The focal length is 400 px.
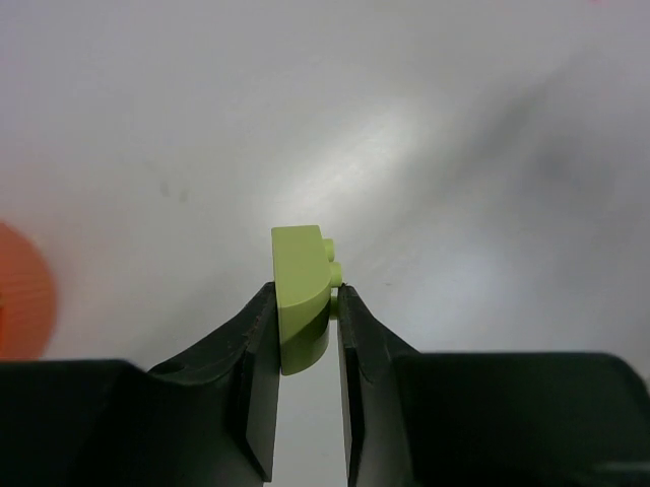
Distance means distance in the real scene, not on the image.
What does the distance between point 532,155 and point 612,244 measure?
0.453 feet

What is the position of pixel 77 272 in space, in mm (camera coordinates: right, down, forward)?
(-201, 23, 315)

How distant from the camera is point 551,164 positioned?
422mm

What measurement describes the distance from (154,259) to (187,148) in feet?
0.319

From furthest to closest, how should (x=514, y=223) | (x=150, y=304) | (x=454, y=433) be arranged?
(x=514, y=223)
(x=150, y=304)
(x=454, y=433)

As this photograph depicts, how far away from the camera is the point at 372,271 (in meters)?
0.371

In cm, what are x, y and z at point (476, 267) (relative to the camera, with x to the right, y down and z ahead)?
(14.8, 2.3, 39.7)

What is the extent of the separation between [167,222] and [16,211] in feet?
0.363

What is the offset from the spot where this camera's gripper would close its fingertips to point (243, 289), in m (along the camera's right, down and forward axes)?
(-0.067, 0.021, 0.195)

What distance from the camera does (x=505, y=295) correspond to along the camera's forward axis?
40.3 cm

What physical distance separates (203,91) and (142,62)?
5.4 centimetres

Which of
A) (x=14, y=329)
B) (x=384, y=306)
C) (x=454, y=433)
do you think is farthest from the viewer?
(x=384, y=306)

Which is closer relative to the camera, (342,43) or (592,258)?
(342,43)

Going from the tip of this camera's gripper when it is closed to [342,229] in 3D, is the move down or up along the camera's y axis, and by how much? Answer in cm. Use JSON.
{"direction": "up", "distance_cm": 3.1}

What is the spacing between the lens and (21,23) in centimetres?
31.2

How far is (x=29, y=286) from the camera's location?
260 millimetres

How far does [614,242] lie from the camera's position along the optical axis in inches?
17.22

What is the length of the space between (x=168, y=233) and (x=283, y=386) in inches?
6.48

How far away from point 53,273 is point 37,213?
0.160 feet

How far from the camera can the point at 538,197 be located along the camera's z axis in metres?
0.417

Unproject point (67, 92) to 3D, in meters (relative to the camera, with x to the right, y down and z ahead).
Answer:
(-0.211, -0.122, 0.318)

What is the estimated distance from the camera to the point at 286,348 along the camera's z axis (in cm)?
13.4

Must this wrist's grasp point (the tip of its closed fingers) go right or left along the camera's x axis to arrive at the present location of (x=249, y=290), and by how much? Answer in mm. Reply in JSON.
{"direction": "left", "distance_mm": 62}

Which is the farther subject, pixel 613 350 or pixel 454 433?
pixel 613 350

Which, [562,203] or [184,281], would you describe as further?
[562,203]

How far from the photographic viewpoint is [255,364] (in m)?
0.088

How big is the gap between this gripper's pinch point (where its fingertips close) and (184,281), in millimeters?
217
